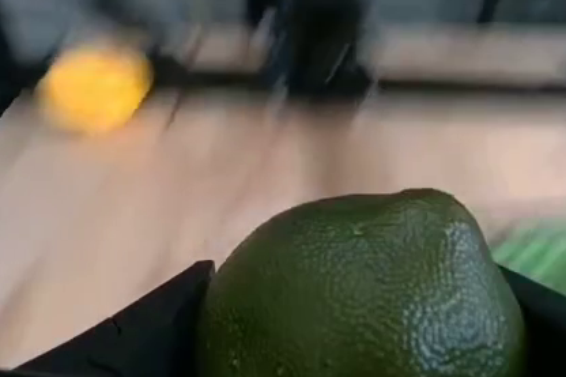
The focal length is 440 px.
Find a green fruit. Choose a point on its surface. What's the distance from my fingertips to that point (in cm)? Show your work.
Where the fingertips would meet: pixel (342, 275), depth ~ 10.9 cm
Green fruit: pixel (362, 324), depth ~ 6.6 cm
Ahead = object depth - fingertip depth = 6.6 - 10.9 = -4.3 cm
Right of the fingertips ~ -0.1 cm
Down from the fingertips ~ 0.0 cm
Distance = sqrt(ahead**2 + right**2 + down**2) = sqrt((-4.3)**2 + (-0.1)**2 + 0.0**2) = 4.3 cm
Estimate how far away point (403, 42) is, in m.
0.576
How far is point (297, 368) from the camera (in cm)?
6.6
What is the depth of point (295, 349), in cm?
6.7
